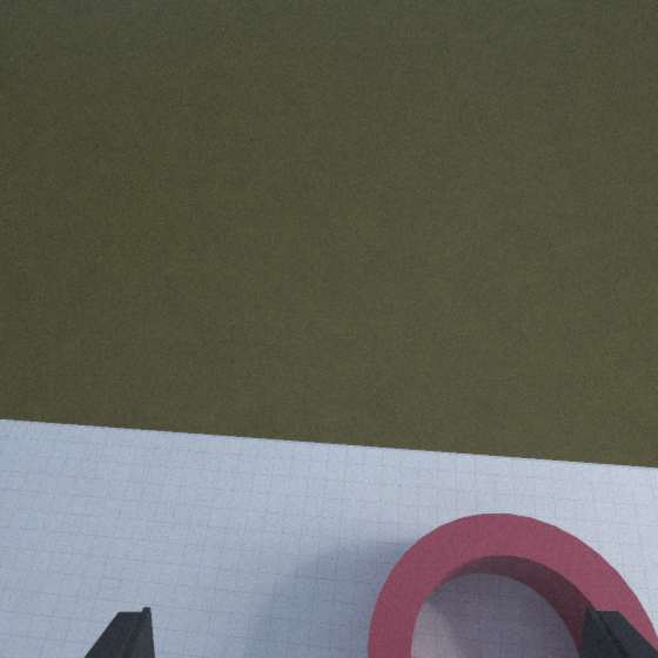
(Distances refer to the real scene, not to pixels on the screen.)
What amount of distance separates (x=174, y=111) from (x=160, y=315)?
62.2 cm

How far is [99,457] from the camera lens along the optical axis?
322 millimetres

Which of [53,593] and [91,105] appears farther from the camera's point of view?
[91,105]

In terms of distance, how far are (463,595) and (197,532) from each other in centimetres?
13.3

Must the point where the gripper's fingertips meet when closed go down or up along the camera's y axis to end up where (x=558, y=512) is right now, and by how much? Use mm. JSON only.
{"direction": "down", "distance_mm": 23}

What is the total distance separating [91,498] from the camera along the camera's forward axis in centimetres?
31.1

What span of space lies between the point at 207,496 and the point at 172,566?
37mm

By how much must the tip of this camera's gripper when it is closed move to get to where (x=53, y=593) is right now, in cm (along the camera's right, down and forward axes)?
(-14.3, 6.2, 15.7)

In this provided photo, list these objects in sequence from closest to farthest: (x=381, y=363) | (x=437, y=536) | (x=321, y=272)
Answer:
(x=437, y=536) → (x=381, y=363) → (x=321, y=272)

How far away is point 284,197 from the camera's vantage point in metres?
1.334

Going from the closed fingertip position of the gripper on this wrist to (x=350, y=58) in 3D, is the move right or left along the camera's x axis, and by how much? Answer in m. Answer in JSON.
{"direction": "right", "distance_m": 0.049}

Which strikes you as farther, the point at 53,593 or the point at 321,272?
the point at 321,272

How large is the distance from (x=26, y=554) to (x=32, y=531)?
11 millimetres

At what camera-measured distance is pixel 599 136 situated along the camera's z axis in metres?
1.362

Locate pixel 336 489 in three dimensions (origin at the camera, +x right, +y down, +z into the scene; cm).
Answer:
(0.4, 8.3, 30.4)

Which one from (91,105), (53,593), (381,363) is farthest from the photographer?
(91,105)

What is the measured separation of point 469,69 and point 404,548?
1485 millimetres

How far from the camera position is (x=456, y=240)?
124.0cm

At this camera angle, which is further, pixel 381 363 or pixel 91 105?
pixel 91 105

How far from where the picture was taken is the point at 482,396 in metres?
1.058

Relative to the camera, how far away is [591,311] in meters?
1.130

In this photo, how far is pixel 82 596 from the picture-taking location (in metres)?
0.286

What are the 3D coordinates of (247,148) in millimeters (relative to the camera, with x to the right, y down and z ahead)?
(-197, -436, 1424)

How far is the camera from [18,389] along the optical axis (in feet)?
3.713

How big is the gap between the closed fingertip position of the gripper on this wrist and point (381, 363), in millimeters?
979

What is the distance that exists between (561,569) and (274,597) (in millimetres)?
131

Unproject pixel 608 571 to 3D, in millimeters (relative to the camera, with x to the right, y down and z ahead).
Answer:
(110, 96, 232)
